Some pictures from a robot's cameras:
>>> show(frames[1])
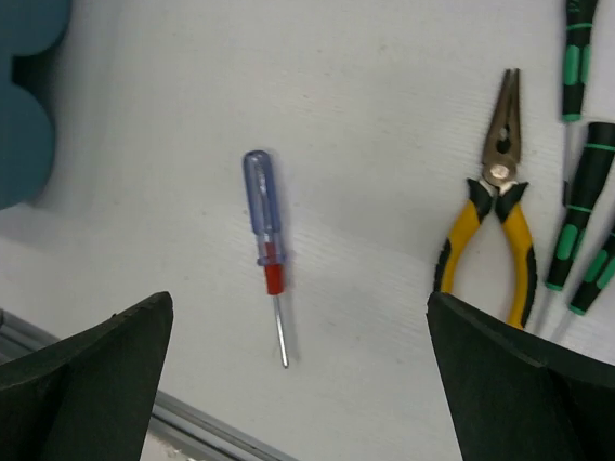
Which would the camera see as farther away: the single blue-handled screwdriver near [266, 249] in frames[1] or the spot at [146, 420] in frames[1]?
single blue-handled screwdriver near [266, 249] in frames[1]

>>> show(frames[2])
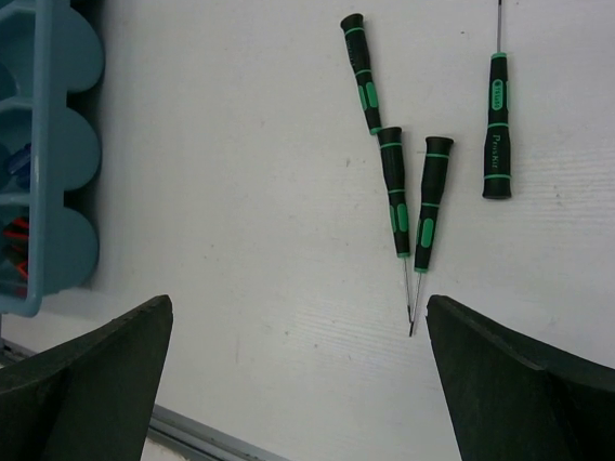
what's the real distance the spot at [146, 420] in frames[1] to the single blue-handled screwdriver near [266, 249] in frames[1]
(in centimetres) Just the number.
18.2

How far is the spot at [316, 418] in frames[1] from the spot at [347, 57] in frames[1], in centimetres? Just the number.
25.8

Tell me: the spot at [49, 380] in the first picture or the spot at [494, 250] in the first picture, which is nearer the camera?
spot at [49, 380] in the first picture

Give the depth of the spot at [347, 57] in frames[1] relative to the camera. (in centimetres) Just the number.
28.5

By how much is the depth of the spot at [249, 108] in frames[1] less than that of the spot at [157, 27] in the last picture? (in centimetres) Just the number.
18.2

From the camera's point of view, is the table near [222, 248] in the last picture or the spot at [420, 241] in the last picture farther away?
table near [222, 248] in the last picture

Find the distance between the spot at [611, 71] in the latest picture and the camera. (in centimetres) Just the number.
25.8

